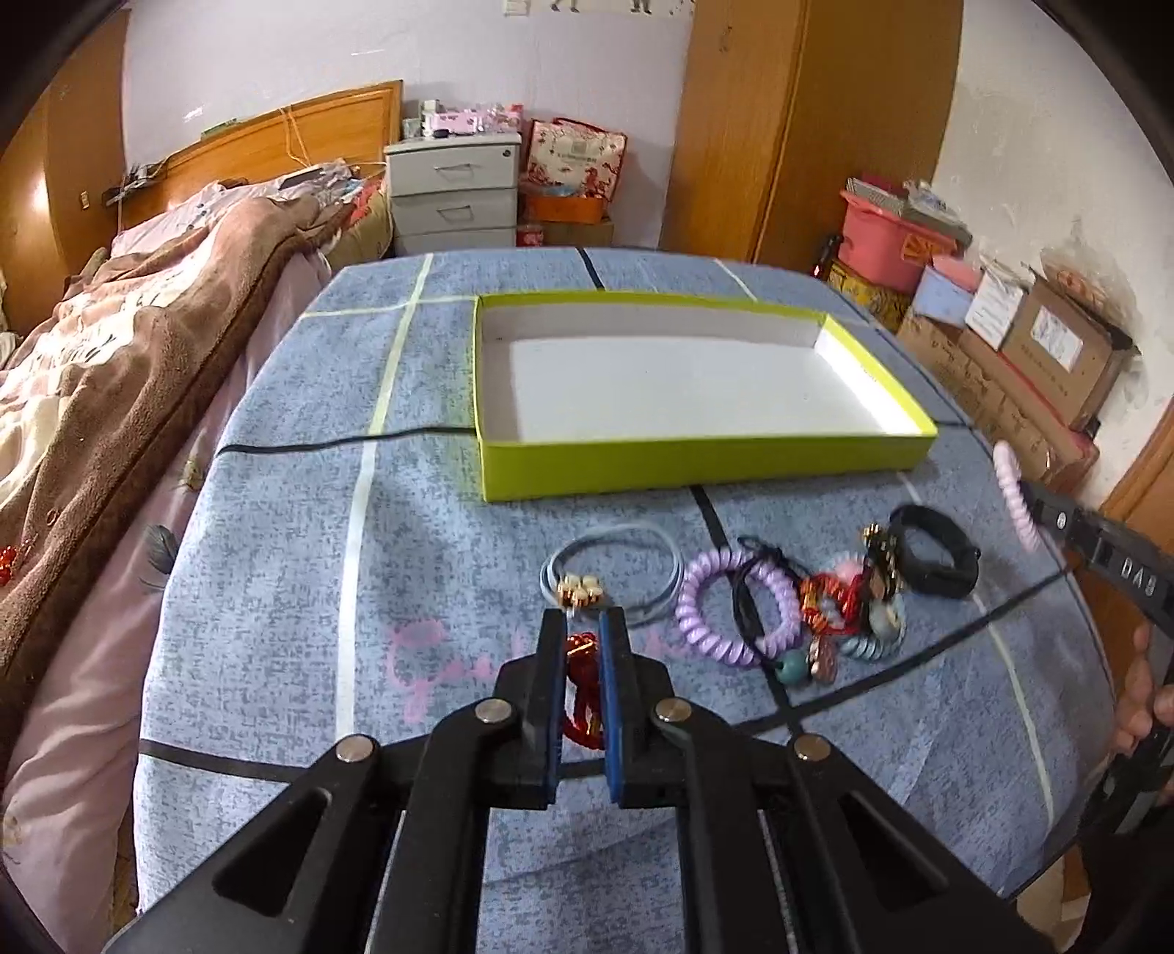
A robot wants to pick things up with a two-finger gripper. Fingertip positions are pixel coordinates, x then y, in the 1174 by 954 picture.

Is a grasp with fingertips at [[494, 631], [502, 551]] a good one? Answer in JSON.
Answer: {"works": false, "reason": "misses"}

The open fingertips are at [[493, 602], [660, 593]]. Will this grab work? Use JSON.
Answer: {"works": true}

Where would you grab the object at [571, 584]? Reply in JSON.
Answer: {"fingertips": [[577, 557], [579, 638]]}

